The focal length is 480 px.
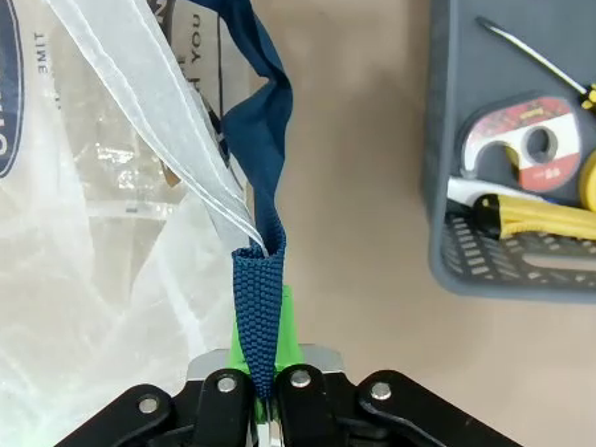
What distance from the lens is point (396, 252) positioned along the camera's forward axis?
371 millimetres

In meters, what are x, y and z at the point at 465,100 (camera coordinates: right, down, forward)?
(0.128, -0.091, 0.337)

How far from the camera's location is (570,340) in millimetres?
382

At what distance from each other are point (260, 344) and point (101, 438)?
45mm

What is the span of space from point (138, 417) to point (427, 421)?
0.06 meters

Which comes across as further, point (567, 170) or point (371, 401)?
point (567, 170)

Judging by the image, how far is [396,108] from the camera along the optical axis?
34.3 centimetres

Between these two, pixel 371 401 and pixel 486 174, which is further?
pixel 486 174

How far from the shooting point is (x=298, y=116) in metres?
0.35

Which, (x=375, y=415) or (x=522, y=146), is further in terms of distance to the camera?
(x=522, y=146)

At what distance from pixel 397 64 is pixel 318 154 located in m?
0.09

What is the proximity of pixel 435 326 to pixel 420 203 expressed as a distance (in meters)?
0.11

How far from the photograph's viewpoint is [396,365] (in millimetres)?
396

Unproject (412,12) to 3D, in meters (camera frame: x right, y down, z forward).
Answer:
(0.088, -0.156, 0.325)

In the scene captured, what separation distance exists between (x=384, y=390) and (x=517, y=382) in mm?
366

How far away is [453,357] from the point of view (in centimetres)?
39.1

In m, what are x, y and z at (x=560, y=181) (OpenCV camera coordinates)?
(0.203, -0.030, 0.327)

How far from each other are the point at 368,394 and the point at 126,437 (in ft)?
0.17

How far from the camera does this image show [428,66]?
1.082 ft

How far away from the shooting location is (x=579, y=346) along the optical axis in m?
0.38

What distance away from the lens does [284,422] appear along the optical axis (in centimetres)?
9.0
